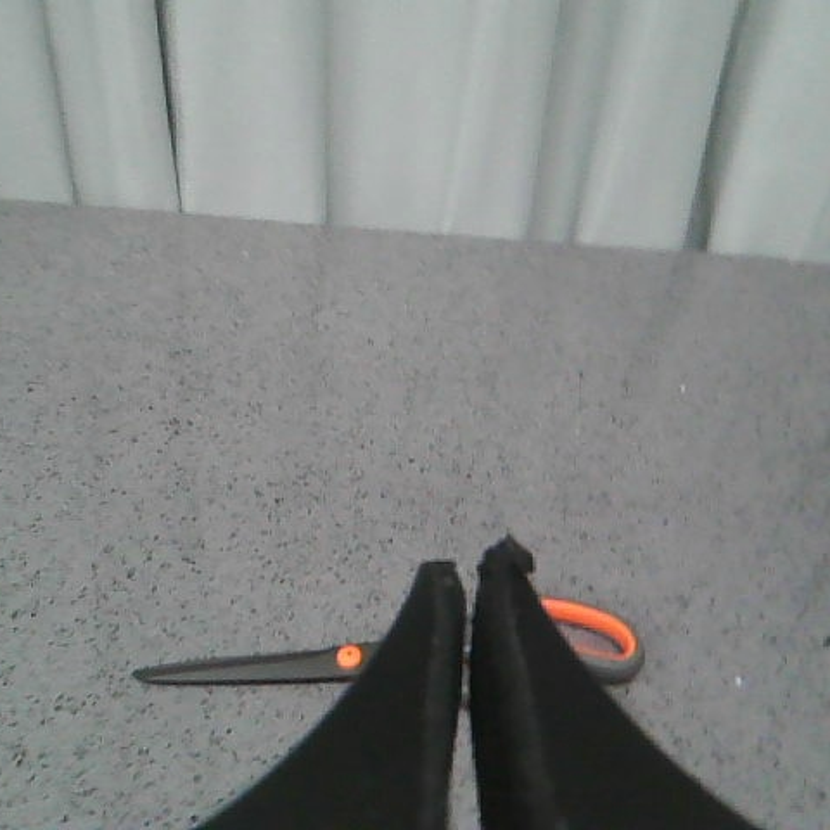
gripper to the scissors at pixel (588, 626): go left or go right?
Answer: Right
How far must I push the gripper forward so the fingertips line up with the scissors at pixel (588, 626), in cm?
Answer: 21.2cm
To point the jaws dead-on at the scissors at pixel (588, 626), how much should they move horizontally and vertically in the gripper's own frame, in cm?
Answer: Right by 5.3cm; down by 15.8cm
